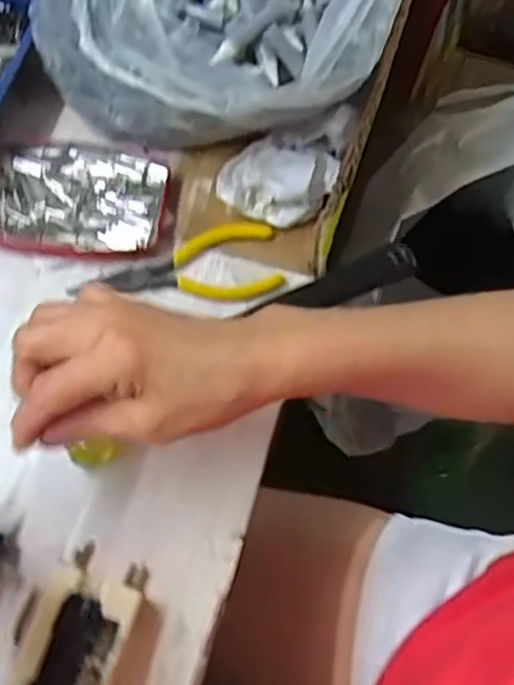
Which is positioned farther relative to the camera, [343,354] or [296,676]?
[296,676]

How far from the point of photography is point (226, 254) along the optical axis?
0.436 metres

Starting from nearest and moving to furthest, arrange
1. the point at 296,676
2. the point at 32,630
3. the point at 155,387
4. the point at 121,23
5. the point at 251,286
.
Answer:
the point at 155,387, the point at 32,630, the point at 121,23, the point at 251,286, the point at 296,676

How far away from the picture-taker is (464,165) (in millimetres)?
582

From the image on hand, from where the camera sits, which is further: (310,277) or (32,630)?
(310,277)

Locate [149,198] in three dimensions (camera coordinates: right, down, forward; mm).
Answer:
(-70, -95, 443)

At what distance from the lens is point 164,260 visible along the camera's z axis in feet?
1.398

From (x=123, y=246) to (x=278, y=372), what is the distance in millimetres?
171

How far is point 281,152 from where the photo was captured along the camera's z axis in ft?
1.428

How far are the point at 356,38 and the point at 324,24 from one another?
0.019 m

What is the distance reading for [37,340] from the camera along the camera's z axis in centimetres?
30.4

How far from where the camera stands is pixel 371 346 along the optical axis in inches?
12.77

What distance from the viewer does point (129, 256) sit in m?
0.422

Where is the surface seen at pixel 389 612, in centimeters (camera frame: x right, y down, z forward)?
(8.1, 16.5, 45.4)

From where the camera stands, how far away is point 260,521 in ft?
1.679

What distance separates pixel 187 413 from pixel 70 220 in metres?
0.197

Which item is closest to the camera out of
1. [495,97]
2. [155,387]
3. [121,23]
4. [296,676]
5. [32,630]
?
[155,387]

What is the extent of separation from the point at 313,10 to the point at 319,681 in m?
0.427

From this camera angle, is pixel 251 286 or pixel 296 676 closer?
pixel 251 286

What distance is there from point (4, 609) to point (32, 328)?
0.148 m

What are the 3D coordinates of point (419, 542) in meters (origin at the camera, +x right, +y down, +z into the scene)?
(0.107, 0.130, 0.484)

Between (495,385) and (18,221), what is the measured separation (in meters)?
0.293

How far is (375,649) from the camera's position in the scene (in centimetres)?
45.2
